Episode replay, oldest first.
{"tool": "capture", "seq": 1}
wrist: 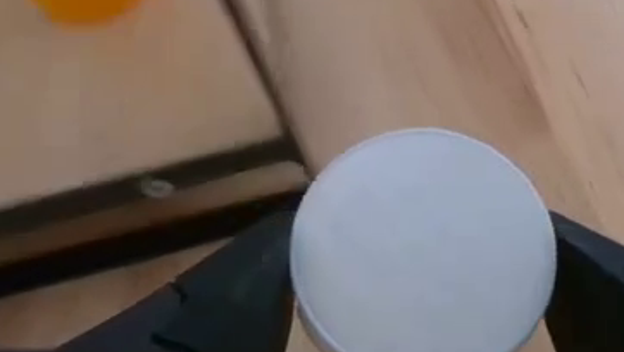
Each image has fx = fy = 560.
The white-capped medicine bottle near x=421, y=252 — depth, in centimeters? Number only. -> 9.1
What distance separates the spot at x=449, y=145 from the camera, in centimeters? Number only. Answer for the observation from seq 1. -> 9.8
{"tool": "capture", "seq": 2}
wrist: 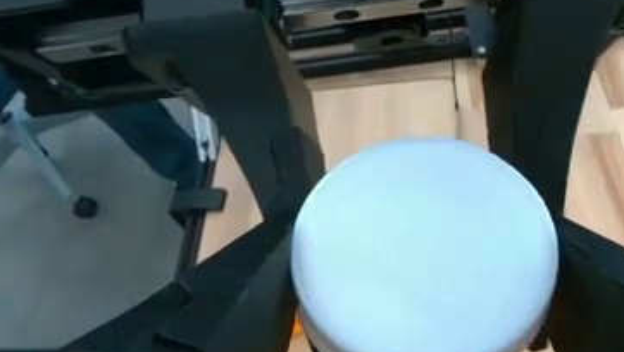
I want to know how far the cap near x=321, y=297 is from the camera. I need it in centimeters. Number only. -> 9.0
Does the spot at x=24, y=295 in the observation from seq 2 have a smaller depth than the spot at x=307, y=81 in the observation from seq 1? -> no
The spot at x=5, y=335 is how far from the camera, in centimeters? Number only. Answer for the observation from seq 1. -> 17.1
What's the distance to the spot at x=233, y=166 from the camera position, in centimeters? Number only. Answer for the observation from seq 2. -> 63.2
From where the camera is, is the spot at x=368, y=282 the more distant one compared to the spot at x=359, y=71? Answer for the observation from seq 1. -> no
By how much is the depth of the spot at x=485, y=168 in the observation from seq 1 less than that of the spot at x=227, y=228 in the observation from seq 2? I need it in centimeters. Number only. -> 49.0
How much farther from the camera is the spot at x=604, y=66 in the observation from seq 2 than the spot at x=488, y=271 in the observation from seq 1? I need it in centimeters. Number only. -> 48.8
